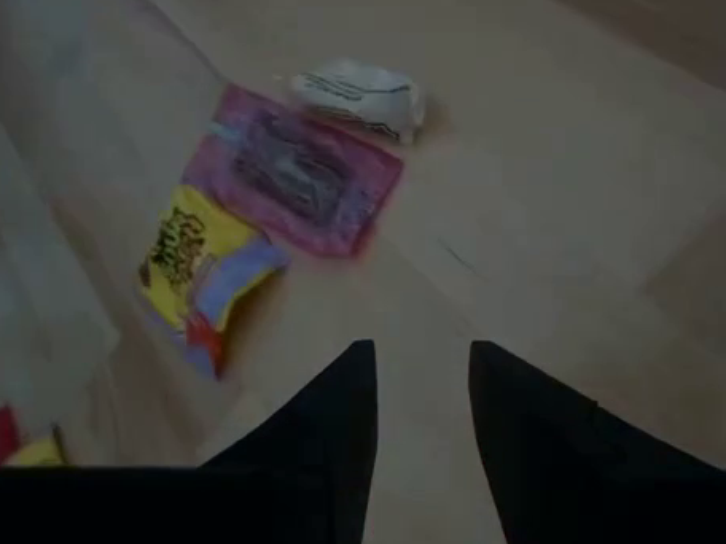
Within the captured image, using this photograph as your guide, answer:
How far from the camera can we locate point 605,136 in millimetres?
178

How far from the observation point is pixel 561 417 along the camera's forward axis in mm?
69

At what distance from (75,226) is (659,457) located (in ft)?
1.084

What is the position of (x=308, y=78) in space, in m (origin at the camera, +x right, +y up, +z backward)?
(-0.024, 0.084, -0.226)

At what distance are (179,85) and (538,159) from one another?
0.671 ft

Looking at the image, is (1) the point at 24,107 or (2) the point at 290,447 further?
(1) the point at 24,107

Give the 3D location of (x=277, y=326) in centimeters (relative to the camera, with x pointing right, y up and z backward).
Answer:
(-3.7, -2.4, -23.1)

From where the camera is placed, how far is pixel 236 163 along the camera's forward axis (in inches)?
10.02

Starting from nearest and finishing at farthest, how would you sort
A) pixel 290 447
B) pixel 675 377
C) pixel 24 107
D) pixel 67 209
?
pixel 290 447 → pixel 675 377 → pixel 67 209 → pixel 24 107

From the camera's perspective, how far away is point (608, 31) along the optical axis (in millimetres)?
183

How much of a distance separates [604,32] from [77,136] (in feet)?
0.992

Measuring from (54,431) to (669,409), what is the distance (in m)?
0.302

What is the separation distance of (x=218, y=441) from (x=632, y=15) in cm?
23.9

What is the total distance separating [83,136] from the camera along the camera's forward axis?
1.064 ft

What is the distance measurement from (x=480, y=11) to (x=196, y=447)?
22.7 cm

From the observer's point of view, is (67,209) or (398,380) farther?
(67,209)

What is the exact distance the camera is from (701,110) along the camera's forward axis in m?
0.165

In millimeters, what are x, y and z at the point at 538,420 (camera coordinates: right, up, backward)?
(24, -20, -69)

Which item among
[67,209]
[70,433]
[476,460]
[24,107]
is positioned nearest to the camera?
[476,460]

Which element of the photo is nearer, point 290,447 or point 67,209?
point 290,447

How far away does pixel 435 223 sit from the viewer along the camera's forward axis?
20.3 centimetres

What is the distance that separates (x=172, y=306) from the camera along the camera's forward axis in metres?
0.251

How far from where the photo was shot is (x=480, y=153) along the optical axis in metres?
0.199
